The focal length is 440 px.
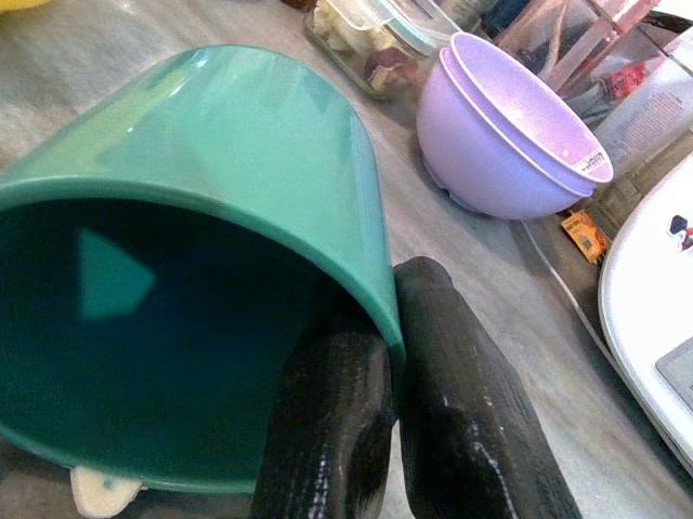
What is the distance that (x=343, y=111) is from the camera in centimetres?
11.5

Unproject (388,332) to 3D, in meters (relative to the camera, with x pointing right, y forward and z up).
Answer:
(0.006, 0.065, -0.011)

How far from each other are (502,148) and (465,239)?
64mm

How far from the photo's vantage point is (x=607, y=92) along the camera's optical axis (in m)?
0.425

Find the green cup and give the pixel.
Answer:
(206,260)

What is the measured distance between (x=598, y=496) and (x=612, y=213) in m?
0.316

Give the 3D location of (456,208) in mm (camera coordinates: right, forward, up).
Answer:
(79, 309, 35)

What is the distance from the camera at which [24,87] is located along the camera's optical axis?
15.4 cm

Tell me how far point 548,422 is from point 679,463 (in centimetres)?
12.8

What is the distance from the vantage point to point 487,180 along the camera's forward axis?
0.270 m

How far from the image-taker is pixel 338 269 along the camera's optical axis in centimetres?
6.1

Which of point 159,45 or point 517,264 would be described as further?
point 517,264

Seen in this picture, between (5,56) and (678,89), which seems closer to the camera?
(5,56)

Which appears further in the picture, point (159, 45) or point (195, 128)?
point (159, 45)

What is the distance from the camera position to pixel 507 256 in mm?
308

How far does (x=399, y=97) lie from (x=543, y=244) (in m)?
0.170

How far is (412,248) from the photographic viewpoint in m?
0.242

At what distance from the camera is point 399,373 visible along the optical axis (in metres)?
0.069
